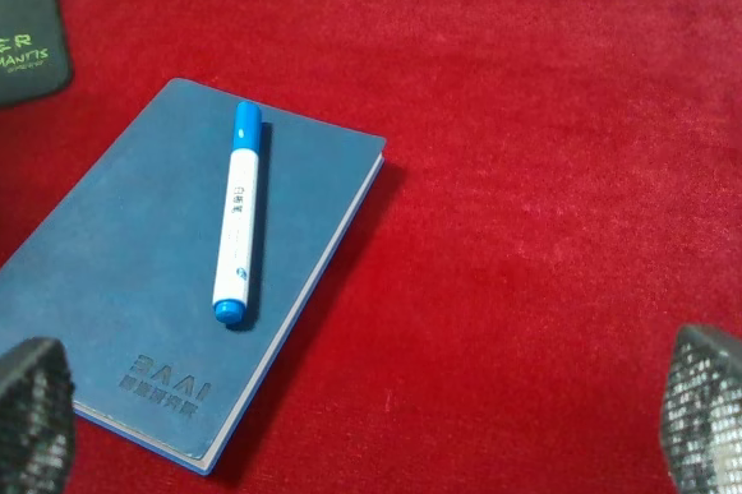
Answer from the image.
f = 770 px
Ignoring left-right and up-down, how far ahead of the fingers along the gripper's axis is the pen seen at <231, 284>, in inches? 9.2 inches along the approach axis.
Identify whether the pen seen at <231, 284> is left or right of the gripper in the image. left
